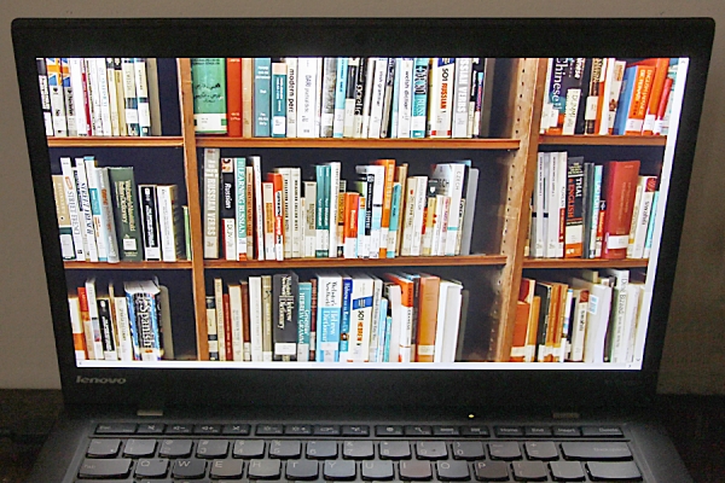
camera-to-spot at pixel (x=224, y=265) distance: 38.6 cm.
camera-to-keyboard key near (x=596, y=451) distance: 36.4 cm.
camera-to-spot at pixel (x=312, y=252) distance: 38.5 cm.
camera-to-spot at pixel (x=162, y=35) distance: 34.7 cm.
camera-to-spot at pixel (x=355, y=67) distance: 36.6 cm.
